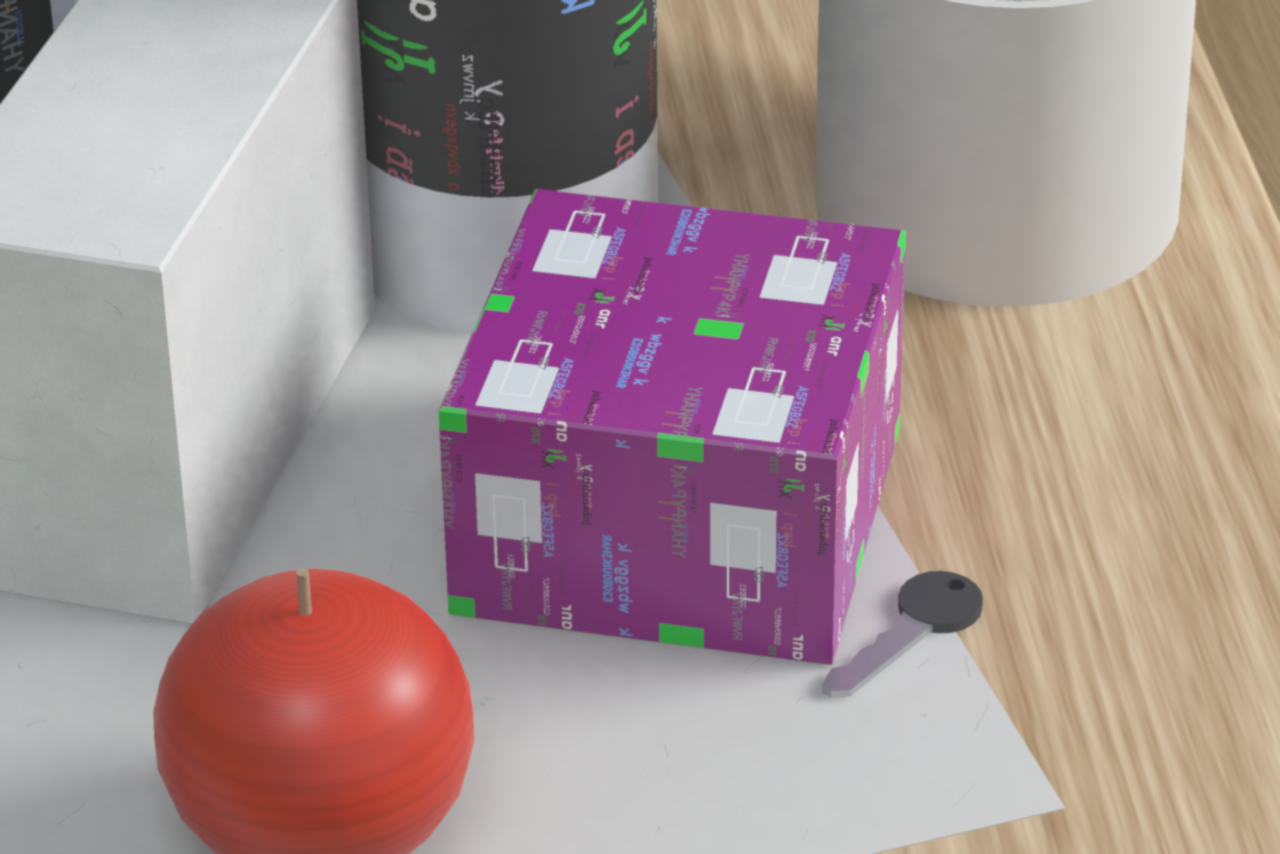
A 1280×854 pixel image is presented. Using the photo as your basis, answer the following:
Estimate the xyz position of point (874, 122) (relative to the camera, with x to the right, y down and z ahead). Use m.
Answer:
(0.056, -0.073, 1.000)

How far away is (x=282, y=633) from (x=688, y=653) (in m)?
0.12

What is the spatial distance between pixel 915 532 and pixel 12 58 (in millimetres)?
244

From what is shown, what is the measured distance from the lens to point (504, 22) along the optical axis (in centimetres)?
95.4

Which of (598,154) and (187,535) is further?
(598,154)

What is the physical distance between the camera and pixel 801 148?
1.07 m

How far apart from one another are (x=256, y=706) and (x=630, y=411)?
116mm

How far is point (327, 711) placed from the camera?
814 mm

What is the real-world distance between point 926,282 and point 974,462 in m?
0.07

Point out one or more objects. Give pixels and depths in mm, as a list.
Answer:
- box (674, 425): 880 mm

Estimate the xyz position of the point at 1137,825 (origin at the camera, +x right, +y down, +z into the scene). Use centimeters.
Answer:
(10.3, 8.3, 86.4)

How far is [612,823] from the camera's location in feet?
2.84

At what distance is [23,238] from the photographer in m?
0.87

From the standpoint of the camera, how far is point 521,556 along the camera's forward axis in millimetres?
906

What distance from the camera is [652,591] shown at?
0.90 m

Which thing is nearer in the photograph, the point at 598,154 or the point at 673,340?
the point at 673,340

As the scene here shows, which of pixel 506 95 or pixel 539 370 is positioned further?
pixel 506 95

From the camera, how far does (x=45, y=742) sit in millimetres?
888
